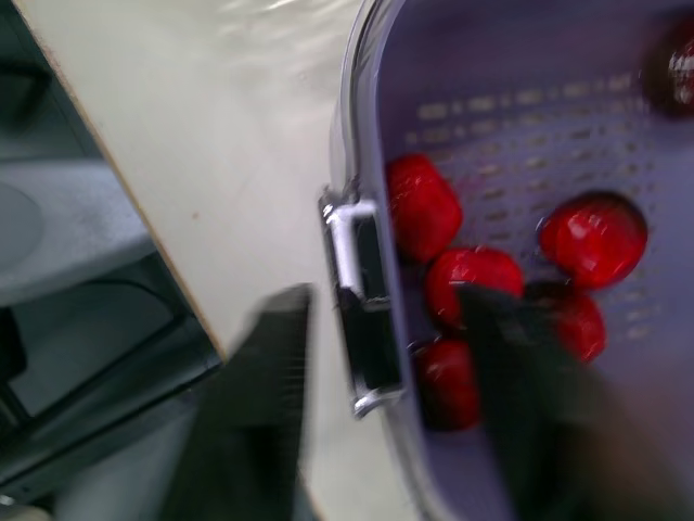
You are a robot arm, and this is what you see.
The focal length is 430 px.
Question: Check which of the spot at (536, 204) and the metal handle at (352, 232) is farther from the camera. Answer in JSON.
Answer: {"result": "spot at (536, 204)"}

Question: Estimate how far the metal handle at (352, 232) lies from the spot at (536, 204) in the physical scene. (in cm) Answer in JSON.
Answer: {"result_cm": 9.6}

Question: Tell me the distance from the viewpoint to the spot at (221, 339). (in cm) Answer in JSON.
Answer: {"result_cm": 15.9}

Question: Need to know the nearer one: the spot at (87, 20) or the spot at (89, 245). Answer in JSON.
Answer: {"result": "spot at (87, 20)"}

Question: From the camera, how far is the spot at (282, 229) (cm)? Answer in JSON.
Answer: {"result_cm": 15.6}

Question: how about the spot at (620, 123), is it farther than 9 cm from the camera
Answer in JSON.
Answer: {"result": true}

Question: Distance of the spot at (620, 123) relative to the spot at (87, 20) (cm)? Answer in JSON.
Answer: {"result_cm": 18.9}

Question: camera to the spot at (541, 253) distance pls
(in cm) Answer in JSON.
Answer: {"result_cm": 15.7}

